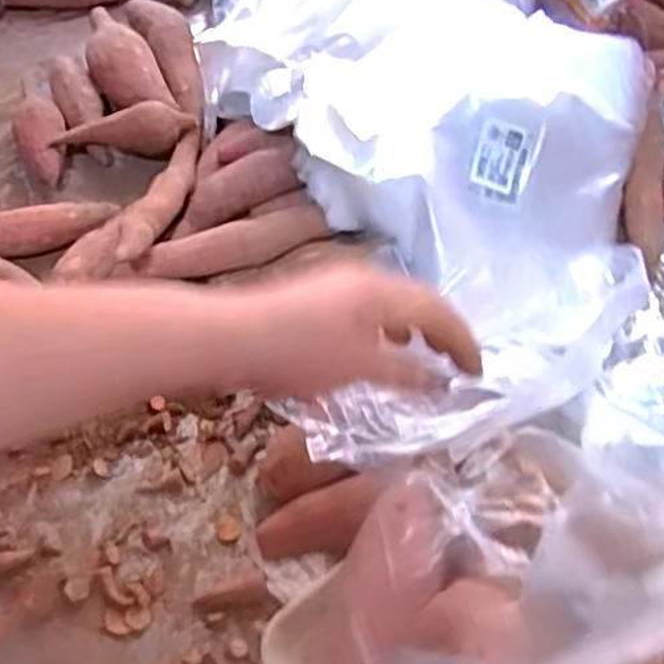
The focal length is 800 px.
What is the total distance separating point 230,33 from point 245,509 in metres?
0.44

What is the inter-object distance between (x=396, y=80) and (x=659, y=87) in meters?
0.27

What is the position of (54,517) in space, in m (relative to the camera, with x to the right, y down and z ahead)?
(-0.199, 0.133, 0.572)

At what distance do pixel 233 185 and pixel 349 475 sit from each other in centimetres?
26.6

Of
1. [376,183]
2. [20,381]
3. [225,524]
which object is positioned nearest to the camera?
[20,381]

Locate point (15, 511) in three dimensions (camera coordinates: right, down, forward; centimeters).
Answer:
(-22.7, 12.8, 56.9)

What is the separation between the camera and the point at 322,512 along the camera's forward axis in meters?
0.57

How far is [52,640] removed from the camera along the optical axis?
0.53m

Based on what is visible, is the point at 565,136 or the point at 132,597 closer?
the point at 132,597

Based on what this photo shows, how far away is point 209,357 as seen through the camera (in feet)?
1.18

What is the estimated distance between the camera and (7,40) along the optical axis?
870 millimetres

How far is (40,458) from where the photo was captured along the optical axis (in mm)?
592

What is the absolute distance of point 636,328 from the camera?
2.372 feet

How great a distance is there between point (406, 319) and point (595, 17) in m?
0.52

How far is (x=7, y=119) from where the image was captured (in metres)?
0.80

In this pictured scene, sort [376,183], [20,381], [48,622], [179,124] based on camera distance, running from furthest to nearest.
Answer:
[179,124], [376,183], [48,622], [20,381]

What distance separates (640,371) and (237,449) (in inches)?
13.11

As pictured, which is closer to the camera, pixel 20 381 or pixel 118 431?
pixel 20 381

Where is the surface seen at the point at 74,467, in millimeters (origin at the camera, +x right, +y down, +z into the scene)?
(-192, 101, 593)

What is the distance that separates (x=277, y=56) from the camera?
28.68 inches

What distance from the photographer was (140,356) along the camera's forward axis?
354 millimetres

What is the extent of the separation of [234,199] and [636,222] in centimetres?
37.7
